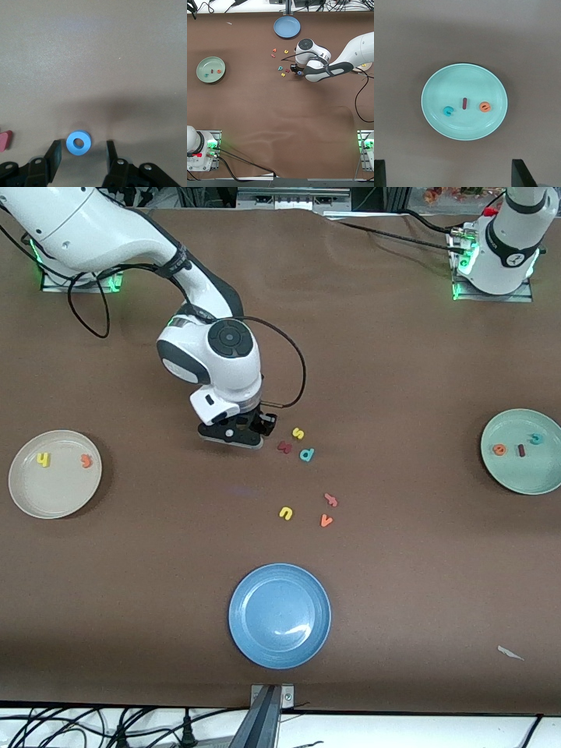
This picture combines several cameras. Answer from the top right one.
Query: how far left-right is the green plate located at column 465, row 89 relative to the hand
Result: Right 0.6 inches
Query: To point my fingers straight at the green plate located at column 465, row 89, up or down in my image?
a) down
b) up
Result: b)
Query: What is the remaining forward travel for the fingers to reach the green plate located at column 465, row 89?
a) 5.8 inches
b) 8.8 inches
c) 13.3 inches
d) 20.2 inches
Result: c)
